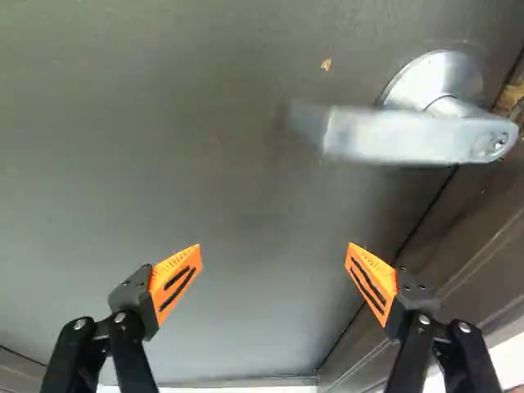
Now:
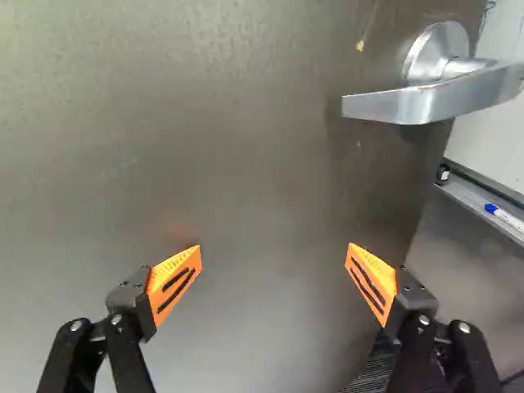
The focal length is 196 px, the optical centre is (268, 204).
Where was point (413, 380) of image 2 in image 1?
on the gripper
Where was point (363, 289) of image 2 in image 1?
on the gripper
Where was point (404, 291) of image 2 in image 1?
on the gripper
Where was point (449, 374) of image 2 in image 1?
on the gripper
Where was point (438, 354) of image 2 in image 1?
on the gripper
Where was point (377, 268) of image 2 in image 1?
on the gripper
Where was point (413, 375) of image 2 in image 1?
on the gripper
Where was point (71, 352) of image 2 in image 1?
on the gripper
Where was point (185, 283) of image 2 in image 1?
on the gripper
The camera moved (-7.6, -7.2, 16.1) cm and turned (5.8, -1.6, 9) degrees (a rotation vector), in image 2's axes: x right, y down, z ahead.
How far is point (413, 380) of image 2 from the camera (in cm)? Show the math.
In image 1: it moves with the camera, so can't triangulate
Estimated depth ≈ 7.8 cm
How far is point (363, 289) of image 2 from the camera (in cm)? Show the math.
In image 1: it moves with the camera, so can't triangulate
Estimated depth ≈ 15.3 cm
